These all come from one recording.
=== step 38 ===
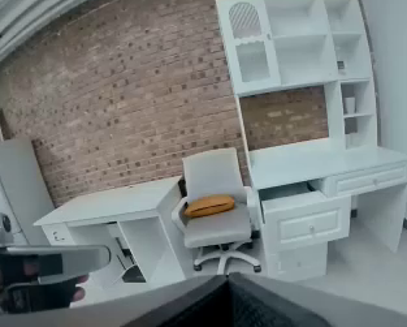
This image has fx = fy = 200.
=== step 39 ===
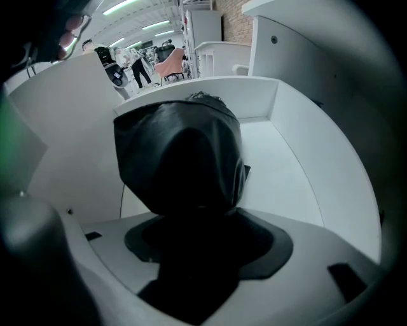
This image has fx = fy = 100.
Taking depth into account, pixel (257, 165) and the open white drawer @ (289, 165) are five centimetres apart.
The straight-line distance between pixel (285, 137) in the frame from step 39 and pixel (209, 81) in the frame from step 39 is fifteen centimetres.
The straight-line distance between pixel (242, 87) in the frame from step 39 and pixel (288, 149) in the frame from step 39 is twelve centimetres.
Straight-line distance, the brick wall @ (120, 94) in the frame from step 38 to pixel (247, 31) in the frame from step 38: one hundred thirteen centimetres.
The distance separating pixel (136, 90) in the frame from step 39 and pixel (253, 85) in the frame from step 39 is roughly three hundred seventy-nine centimetres.
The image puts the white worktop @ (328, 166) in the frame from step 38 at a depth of one hundred one centimetres.
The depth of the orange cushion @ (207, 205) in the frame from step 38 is one hundred forty-five centimetres.
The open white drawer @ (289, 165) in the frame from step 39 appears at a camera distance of twelve centimetres.
